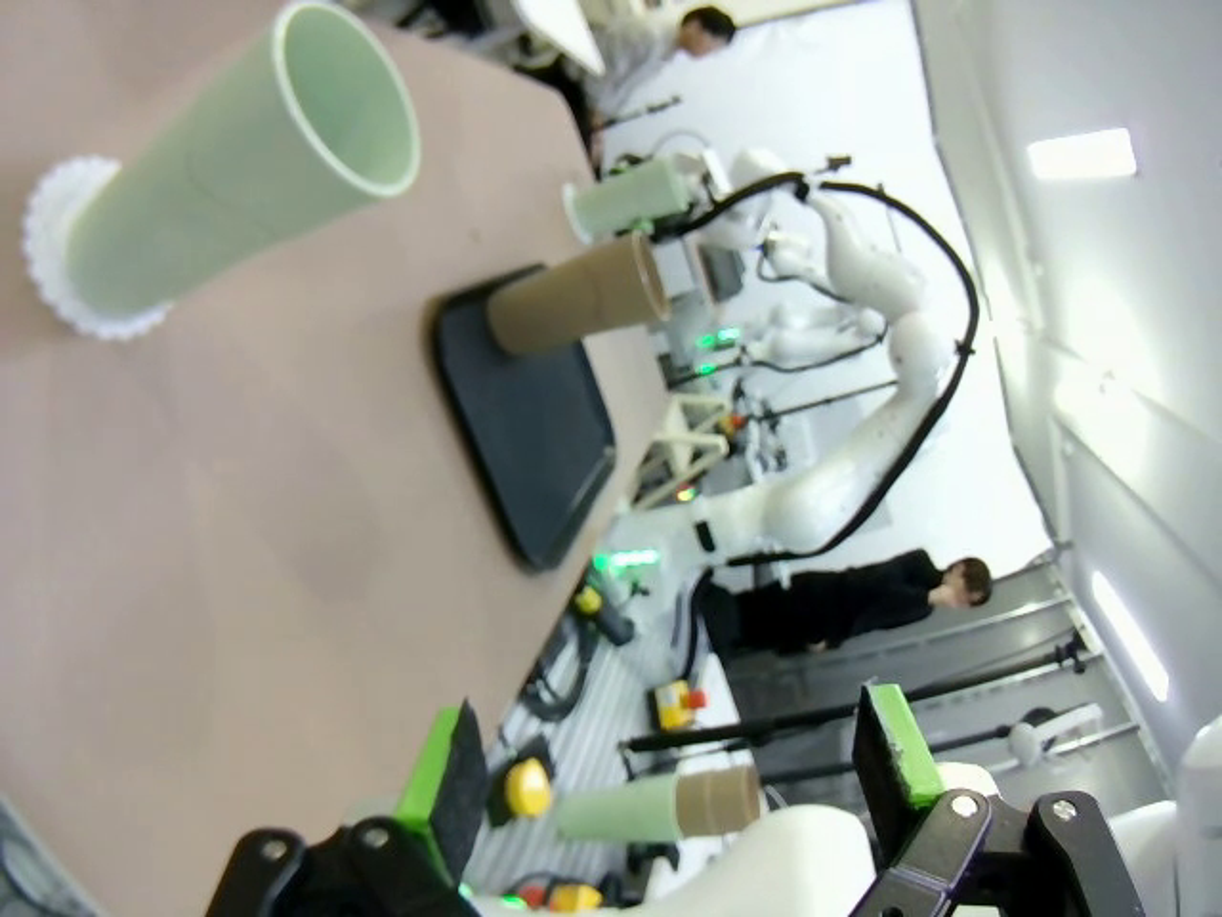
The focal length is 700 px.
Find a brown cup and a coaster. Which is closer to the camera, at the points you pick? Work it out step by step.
Brown cup: pixel (573, 306), depth: about 60.7 cm
Coaster: pixel (52, 226), depth: about 22.9 cm
Compare the depths: 22.9 < 60.7
Closer: coaster
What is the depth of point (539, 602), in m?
0.619
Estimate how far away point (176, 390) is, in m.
0.299
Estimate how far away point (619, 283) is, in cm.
59.0
